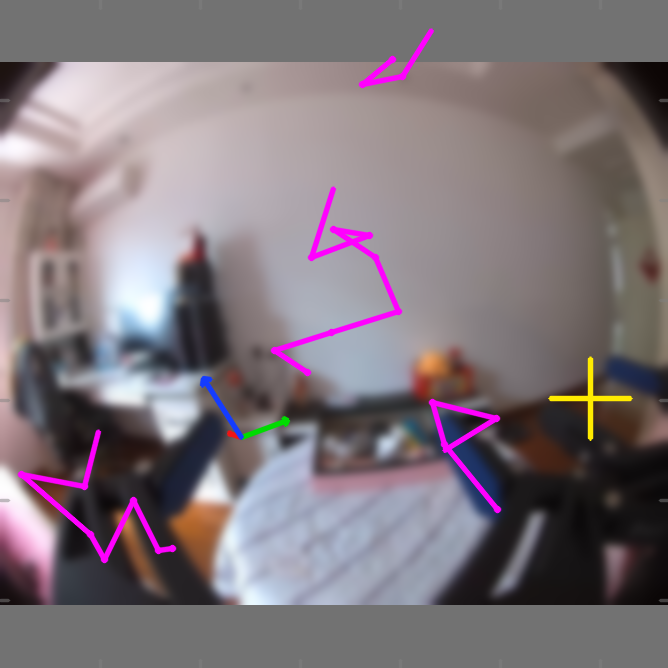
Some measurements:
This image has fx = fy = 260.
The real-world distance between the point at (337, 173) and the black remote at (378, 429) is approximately 1.49 m.
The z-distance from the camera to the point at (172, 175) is 1.36 m.
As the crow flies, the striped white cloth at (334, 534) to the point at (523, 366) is 1.99 m.
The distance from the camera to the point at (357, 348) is 1.55 m.
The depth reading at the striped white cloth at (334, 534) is 0.31 m.
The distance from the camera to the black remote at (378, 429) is 0.58 m.
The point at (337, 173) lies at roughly 1.39 m from the camera.
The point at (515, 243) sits 1.44 m from the camera.
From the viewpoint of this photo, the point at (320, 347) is 1.55 m away.
